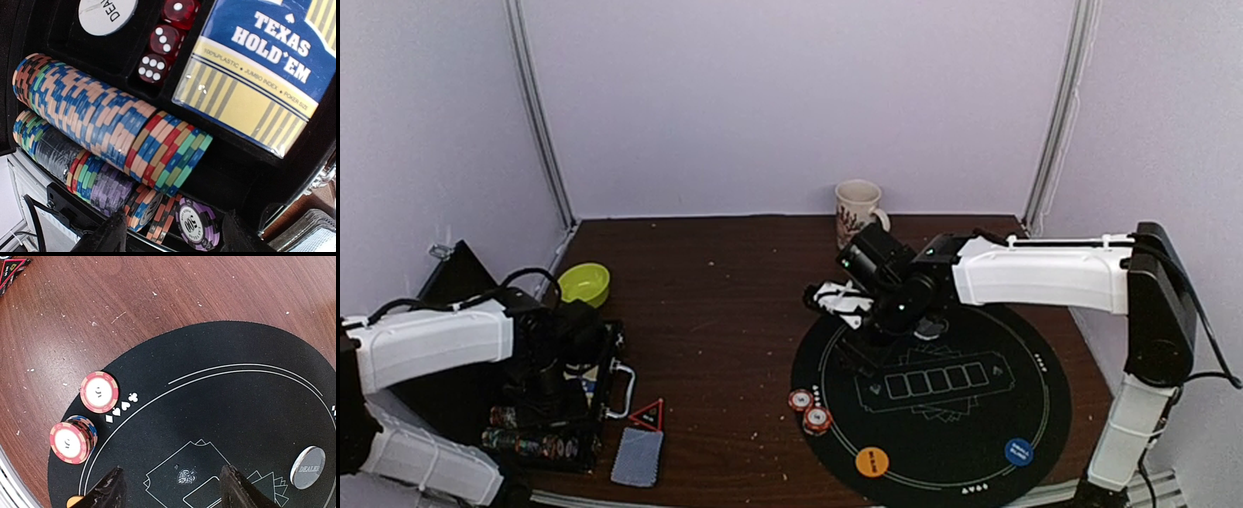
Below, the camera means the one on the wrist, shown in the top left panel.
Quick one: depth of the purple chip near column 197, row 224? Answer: 101 mm.
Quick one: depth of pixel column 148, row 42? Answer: 82 mm.
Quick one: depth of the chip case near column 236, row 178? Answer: 109 mm.
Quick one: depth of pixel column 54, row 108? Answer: 79 mm.
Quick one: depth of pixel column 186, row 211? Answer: 105 mm.
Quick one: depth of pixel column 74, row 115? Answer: 78 mm.
